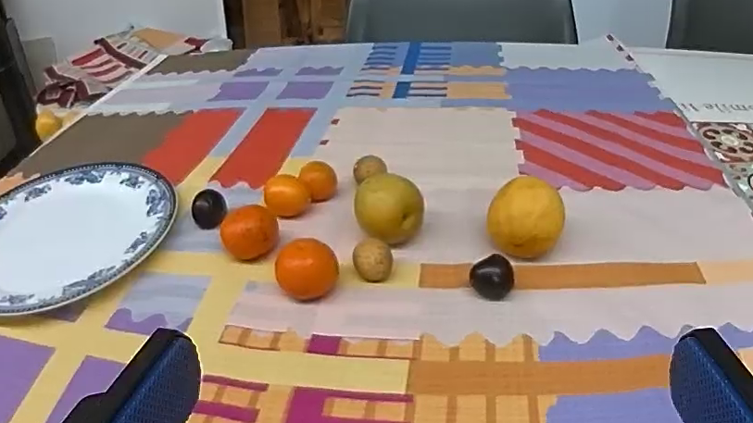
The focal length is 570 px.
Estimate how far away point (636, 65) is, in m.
0.773
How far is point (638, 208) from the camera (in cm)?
44.5
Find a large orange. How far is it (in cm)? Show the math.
Position in the image: (306, 267)
Edges: (274, 269), (338, 269)
Size in pixels = 338 - 274 = 64 px
Physical size ≈ 4.1 cm
Depth = focal length × physical size / size in pixels = 570 × 4.1 / 64 = 36.5 cm
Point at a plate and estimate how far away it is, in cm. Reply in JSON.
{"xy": [58, 237], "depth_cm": 40.0}
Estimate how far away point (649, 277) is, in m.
0.368
